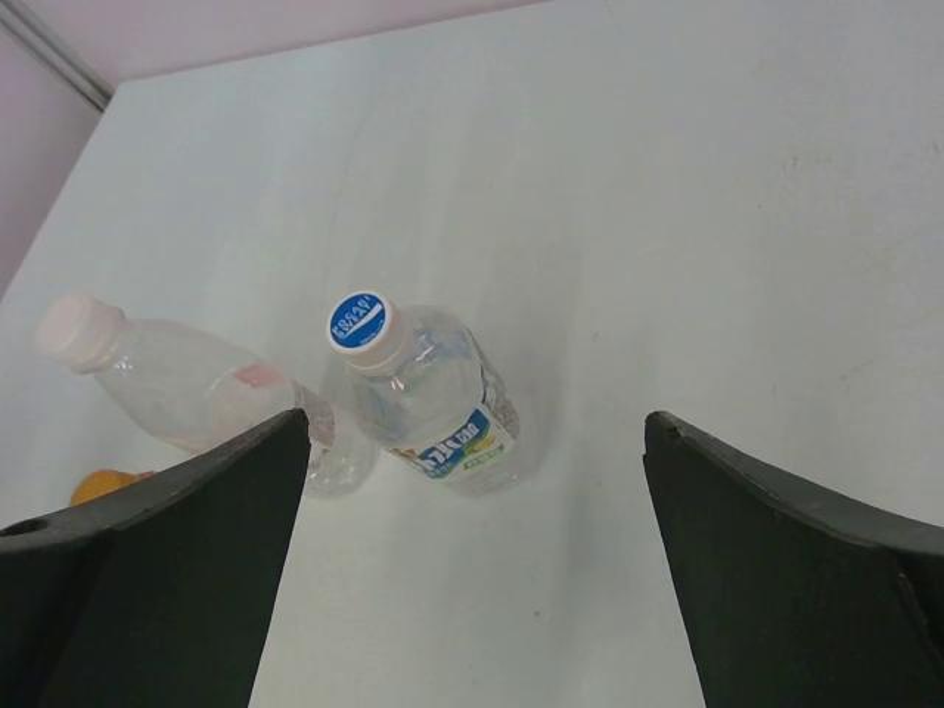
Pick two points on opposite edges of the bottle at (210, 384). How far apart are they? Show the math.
Real span ≈ 5.9 cm
Edge pixels: (181, 447), (230, 344)
Apparent span = √((230 − 181)² + (447 − 344)²) = 114 px
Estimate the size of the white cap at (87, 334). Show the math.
Real span ≈ 3.1 cm
Edge pixels: (46, 314), (112, 347)
Apparent span = √((112 − 46)² + (347 − 314)²) = 74 px
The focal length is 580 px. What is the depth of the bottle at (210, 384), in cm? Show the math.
Distance from the camera = focal length × real span / apparent span = 580 × 5.9 / 114 = 30.0 cm
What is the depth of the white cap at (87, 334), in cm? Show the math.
Distance from the camera = focal length × real span / apparent span = 580 × 3.1 / 74 = 24.3 cm
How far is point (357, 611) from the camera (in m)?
0.382
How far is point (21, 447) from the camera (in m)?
0.548
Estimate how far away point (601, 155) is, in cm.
47.6
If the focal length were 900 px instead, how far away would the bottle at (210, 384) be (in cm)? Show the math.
Distance from the camera = focal length × real span / apparent span = 900 × 5.9 / 114 = 46.6 cm
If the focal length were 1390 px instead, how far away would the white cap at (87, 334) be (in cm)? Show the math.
Distance from the camera = focal length × real span / apparent span = 1390 × 3.1 / 74 = 58.2 cm
